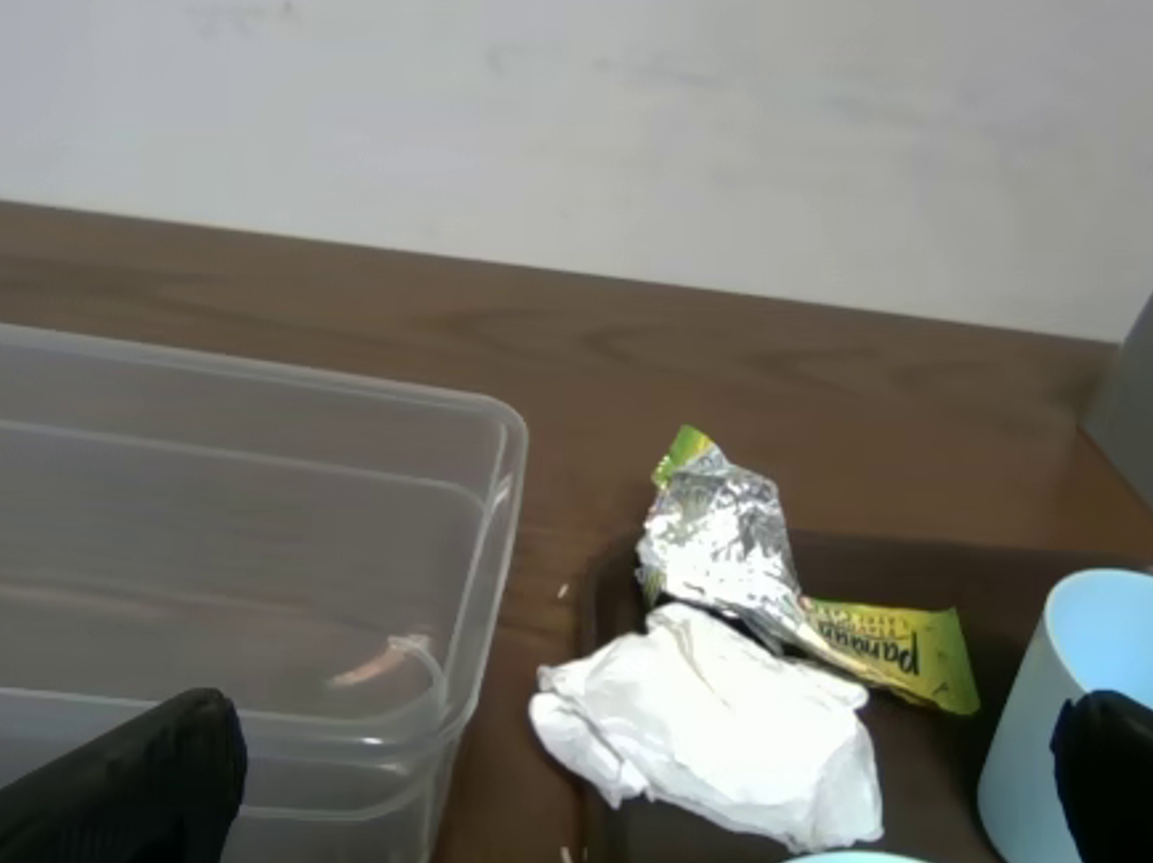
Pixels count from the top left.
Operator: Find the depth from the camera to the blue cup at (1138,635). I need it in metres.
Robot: ~0.273 metres
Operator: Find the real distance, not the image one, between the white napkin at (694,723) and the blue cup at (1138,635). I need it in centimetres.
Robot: ~14.4 centimetres
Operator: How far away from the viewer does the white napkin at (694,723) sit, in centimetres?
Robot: ~27.5 centimetres
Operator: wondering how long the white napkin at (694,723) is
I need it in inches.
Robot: ~4.5 inches
